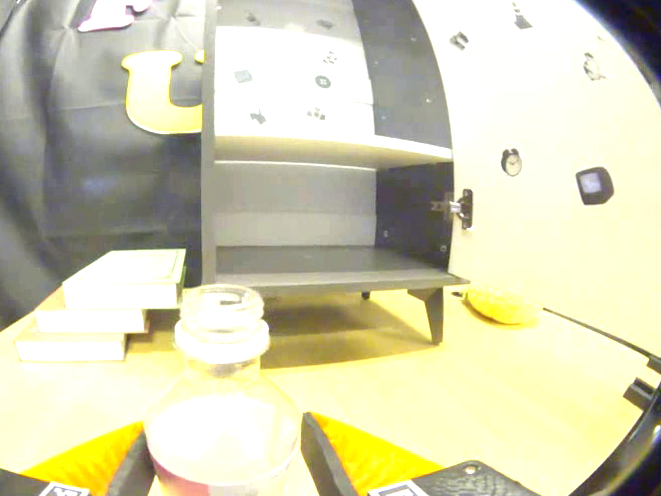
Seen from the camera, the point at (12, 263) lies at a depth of 55.3 centimeters.
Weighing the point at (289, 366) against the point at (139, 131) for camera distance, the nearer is the point at (289, 366).
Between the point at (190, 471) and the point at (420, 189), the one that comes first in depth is the point at (190, 471).
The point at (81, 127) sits 61.7 centimeters from the camera.
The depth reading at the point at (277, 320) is 59.2 centimeters.
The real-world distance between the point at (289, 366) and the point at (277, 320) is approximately 17.5 centimeters.
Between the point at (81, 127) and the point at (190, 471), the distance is 93.4 centimeters.
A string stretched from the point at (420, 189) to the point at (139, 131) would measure 70.5 centimeters.
